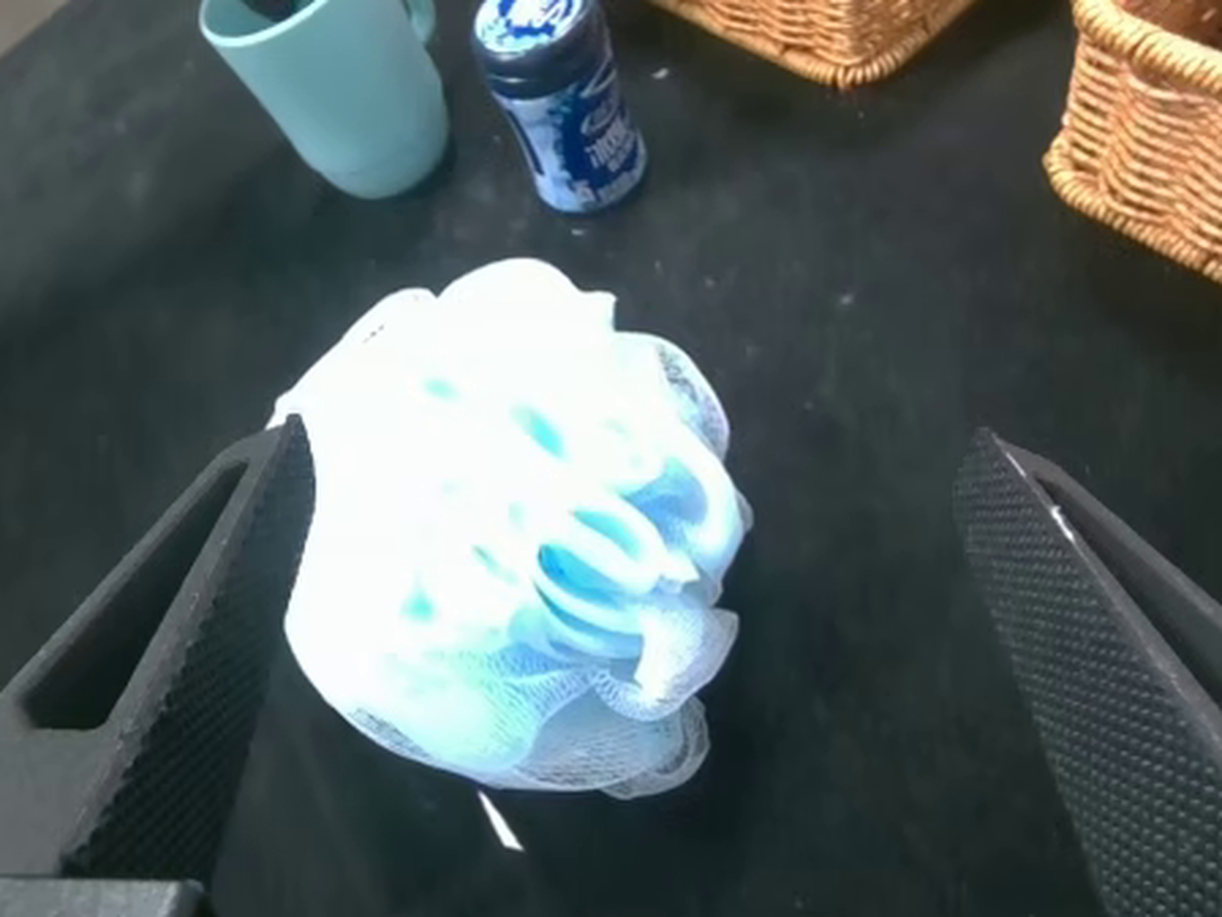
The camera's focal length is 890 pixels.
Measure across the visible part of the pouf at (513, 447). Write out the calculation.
Real span: about 13.1 cm
Edge pixels: (482, 782), (531, 260)
Span in the image = sqrt((531 - 482)^2 + (782 - 260)^2) = 524 px
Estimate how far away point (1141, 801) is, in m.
0.08
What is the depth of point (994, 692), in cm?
23.9
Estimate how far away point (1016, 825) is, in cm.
22.3
